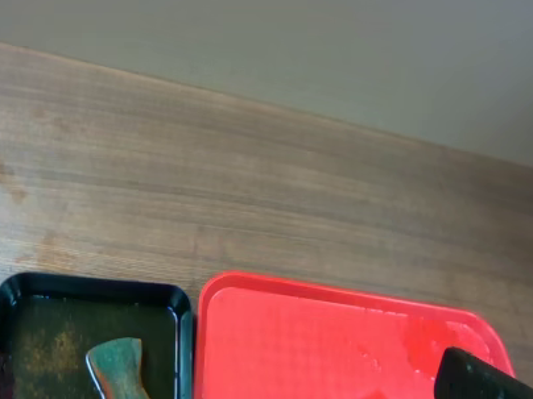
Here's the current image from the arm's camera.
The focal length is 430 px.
Tell me the along-axis distance from the gripper's tips to the black tray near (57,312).
About 27.8 centimeters
Can you confirm the black tray lies to the right of the end effector? (Y/N)
N
